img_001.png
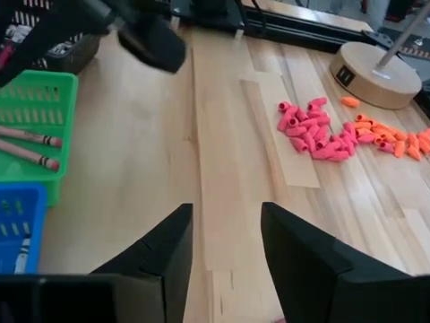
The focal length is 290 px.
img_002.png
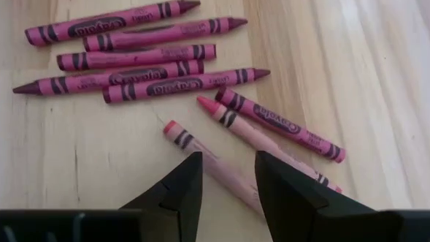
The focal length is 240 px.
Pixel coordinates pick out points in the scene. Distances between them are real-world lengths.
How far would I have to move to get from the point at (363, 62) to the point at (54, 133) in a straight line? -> 19.3 cm
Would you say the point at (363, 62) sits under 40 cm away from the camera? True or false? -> true
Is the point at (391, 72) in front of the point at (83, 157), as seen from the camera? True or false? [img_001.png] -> false
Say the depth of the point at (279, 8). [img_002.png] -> 15.9 cm
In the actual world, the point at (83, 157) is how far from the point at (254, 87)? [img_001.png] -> 25.2 cm
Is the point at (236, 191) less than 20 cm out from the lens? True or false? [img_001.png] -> false
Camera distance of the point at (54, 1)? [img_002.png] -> 12.8 cm
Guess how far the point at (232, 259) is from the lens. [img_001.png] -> 24.2 cm
